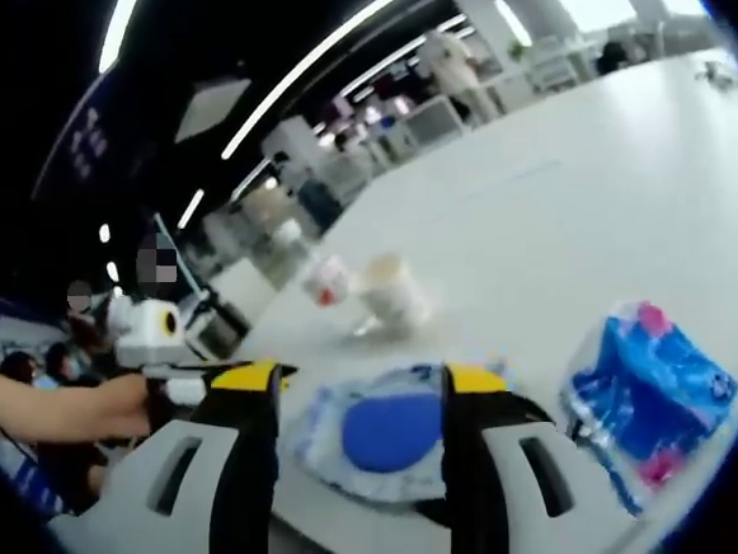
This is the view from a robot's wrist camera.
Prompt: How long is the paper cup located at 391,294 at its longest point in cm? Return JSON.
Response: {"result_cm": 9.0}

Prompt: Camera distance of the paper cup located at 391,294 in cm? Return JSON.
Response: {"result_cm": 27.4}

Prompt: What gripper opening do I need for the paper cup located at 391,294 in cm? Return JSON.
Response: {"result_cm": 5.8}

